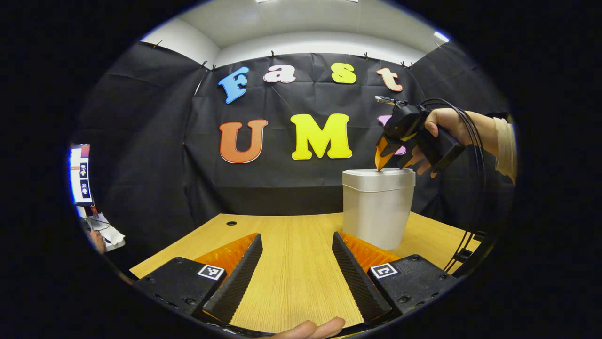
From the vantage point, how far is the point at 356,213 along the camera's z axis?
0.353m

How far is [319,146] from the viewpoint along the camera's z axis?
811 mm

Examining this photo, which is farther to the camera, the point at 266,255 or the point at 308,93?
the point at 308,93

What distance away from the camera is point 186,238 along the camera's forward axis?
39.0cm

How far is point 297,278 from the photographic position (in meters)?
0.266

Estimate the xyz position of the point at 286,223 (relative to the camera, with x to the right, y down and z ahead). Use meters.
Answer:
(-0.057, 0.256, 0.650)

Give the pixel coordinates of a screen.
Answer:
[81, 175]

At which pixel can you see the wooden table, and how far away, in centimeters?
(291, 254), 37.9 centimeters

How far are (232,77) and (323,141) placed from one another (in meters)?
0.830

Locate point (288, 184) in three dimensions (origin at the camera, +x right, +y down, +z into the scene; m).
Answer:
(-0.056, 0.063, 0.788)

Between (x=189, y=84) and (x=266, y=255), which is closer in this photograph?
(x=266, y=255)

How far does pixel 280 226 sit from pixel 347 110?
0.832 meters

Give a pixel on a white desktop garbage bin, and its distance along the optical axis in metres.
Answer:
(377,207), 0.314 metres

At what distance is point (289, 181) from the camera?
2.588ft

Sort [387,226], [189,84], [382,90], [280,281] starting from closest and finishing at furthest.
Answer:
[280,281]
[387,226]
[189,84]
[382,90]

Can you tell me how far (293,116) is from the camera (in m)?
0.803

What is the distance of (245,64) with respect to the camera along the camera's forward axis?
77.9 centimetres

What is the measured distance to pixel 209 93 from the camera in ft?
2.464

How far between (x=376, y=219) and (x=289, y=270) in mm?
258

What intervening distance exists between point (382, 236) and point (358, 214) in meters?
0.105
